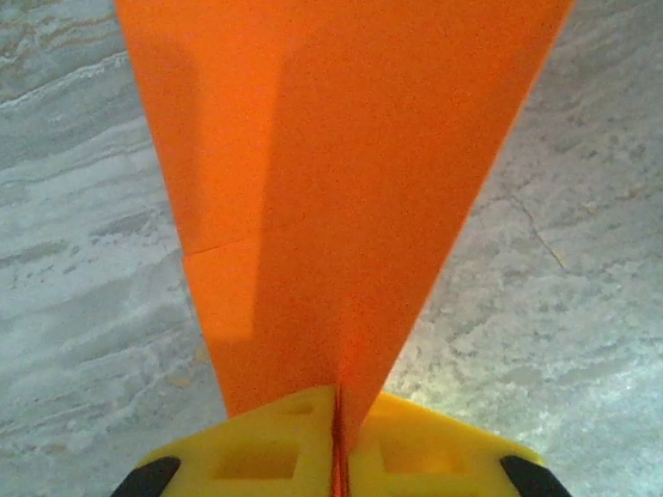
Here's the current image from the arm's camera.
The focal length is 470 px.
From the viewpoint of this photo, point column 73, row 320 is 103 mm away.
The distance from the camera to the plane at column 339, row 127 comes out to 99 mm.
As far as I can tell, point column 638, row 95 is 92 mm from the camera.
